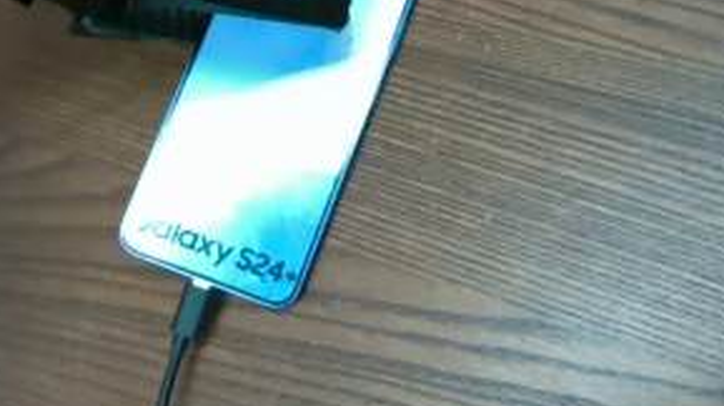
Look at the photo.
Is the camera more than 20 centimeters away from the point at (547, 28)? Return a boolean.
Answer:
True
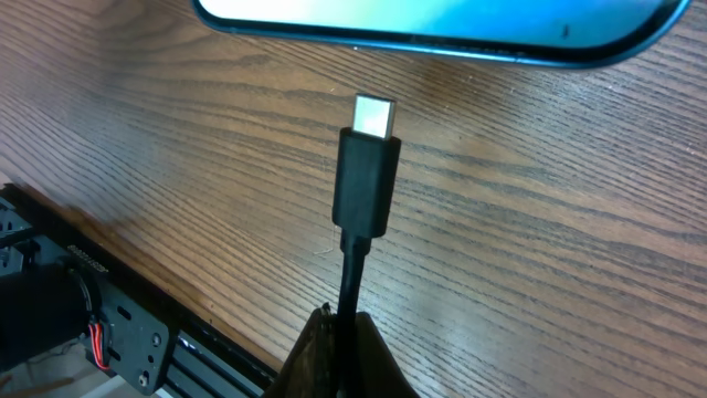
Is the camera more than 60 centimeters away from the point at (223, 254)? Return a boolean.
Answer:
False
